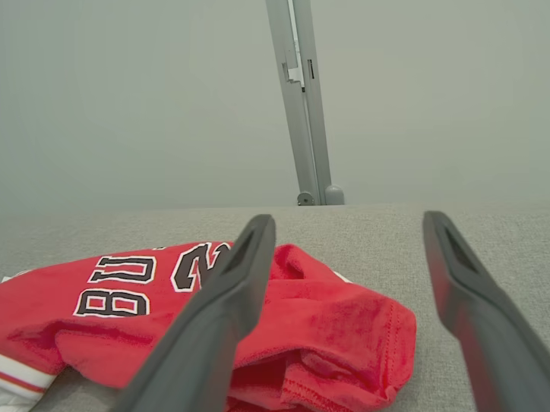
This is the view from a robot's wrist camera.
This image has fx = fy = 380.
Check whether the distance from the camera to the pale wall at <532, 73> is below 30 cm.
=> no
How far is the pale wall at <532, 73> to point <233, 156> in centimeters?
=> around 59.0 cm
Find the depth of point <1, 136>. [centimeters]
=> around 95.7 cm
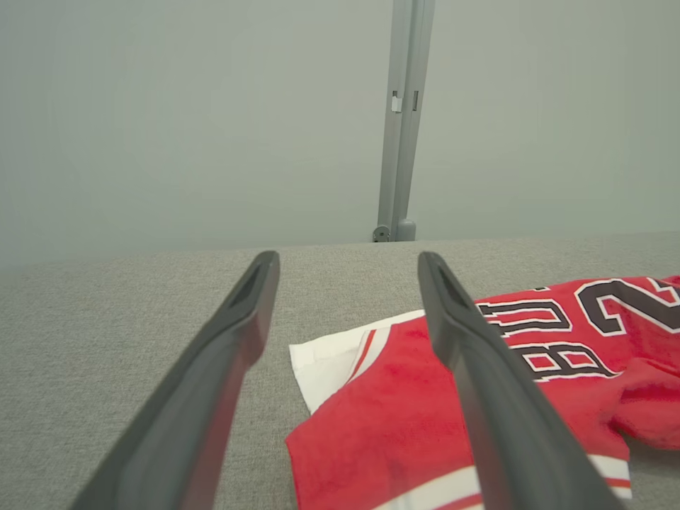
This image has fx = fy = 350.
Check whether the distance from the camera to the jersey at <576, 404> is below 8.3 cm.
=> no
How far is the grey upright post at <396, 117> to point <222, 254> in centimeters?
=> around 42.3 cm
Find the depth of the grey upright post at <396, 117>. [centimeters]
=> around 62.9 cm
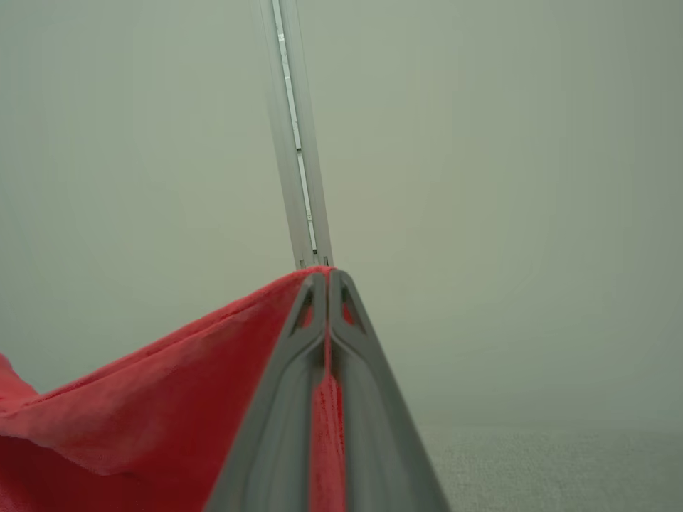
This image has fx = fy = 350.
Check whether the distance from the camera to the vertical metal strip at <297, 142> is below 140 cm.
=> yes
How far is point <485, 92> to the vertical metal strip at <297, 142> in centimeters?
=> around 32.2 cm
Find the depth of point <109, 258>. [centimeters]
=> around 75.5 cm
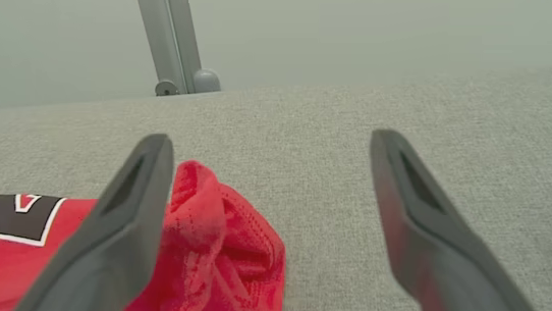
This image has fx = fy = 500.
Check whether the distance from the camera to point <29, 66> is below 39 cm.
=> no
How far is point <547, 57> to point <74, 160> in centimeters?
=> around 68.5 cm
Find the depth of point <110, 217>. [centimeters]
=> around 8.6 cm
